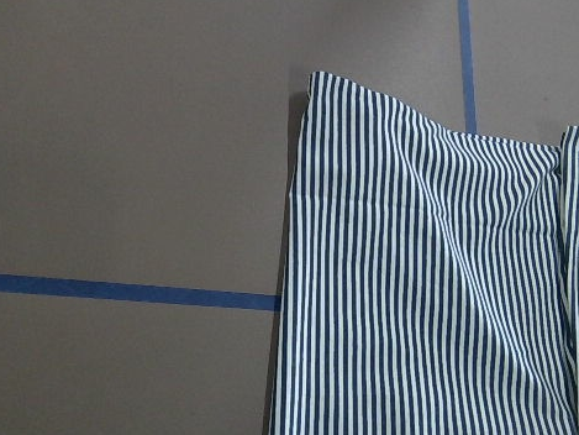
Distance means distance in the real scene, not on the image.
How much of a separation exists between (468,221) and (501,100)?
0.11m

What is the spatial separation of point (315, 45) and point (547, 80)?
0.21 m

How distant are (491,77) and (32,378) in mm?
396

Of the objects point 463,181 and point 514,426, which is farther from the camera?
point 463,181

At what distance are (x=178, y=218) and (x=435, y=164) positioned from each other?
0.625ft

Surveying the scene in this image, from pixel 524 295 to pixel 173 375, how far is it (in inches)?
9.99

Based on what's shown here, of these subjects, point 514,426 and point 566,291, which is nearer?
point 514,426

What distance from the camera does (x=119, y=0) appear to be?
0.40 m

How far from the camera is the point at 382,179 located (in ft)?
1.33

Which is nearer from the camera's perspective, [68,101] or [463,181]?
[68,101]

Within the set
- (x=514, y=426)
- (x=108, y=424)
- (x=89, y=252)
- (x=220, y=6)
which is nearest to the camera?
(x=108, y=424)

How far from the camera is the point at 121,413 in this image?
327mm

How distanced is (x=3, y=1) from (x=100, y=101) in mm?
91

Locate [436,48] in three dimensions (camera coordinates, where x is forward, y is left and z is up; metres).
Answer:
(0.459, -0.118, 0.136)

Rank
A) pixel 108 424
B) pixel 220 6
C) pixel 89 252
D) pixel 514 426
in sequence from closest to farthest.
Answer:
pixel 108 424
pixel 89 252
pixel 514 426
pixel 220 6

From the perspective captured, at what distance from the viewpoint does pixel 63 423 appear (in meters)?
0.32

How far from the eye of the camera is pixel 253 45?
41.5 centimetres

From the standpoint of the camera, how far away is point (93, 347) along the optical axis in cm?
33.2

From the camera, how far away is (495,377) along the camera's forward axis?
1.266 ft

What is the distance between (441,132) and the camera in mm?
434

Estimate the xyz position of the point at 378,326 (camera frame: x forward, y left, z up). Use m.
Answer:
(0.379, -0.059, -0.072)

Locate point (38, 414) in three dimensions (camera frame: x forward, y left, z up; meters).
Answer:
(0.316, 0.136, -0.107)

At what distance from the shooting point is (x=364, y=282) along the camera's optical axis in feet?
1.27
